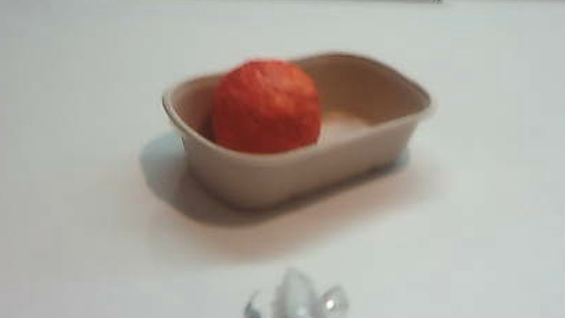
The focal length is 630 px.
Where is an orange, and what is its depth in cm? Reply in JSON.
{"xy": [267, 106], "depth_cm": 38.2}
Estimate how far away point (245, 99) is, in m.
0.386
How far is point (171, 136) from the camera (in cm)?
45.4
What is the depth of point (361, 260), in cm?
36.3
